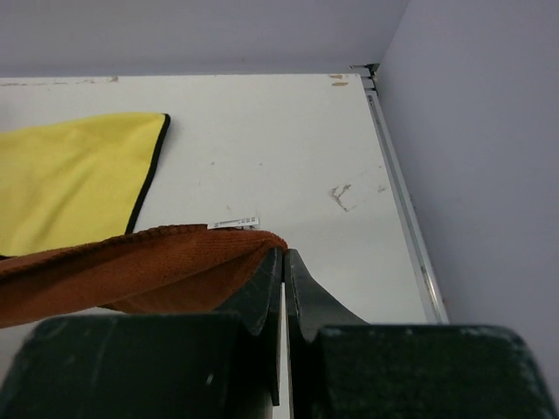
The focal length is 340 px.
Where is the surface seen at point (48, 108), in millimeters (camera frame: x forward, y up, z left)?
(549, 172, 385)

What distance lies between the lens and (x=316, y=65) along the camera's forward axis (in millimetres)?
658

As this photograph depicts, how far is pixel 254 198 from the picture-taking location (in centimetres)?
52.5

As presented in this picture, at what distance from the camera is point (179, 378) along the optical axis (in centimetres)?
3.0

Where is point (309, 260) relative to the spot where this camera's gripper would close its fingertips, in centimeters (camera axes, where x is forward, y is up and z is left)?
(34.7, -4.8, -3.5)

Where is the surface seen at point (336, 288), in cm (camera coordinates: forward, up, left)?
(48.3, -10.3, -7.1)

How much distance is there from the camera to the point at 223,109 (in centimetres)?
58.7

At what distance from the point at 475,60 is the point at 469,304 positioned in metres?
0.331

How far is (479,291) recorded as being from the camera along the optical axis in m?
0.465

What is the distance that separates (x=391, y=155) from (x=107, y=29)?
0.509m

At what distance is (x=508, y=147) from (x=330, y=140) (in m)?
0.267

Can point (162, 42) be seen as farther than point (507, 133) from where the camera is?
Yes

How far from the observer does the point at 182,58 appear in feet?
1.980

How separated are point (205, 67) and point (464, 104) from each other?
17.18 inches

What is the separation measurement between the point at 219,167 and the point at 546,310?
462 mm

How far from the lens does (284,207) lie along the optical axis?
0.525 m

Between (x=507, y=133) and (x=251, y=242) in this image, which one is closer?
(x=251, y=242)

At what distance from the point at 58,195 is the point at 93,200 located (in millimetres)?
50

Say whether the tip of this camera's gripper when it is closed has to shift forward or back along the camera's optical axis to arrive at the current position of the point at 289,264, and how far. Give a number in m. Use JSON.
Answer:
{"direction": "back", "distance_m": 0.028}

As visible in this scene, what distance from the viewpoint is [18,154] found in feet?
1.641

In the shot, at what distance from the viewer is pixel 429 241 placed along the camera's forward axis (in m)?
0.561

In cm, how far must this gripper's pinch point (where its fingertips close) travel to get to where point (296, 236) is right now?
35.9

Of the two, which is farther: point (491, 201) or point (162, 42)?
point (162, 42)

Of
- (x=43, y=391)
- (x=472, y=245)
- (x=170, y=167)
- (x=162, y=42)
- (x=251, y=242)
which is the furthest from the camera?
(x=162, y=42)

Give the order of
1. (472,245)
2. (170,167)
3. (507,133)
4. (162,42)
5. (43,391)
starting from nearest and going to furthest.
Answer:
(43,391) < (507,133) < (472,245) < (170,167) < (162,42)

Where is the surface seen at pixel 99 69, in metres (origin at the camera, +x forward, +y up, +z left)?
(0.591, 0.253, 0.326)

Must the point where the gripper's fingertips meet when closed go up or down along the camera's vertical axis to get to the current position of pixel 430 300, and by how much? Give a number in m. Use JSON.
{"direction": "down", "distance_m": 0.109}
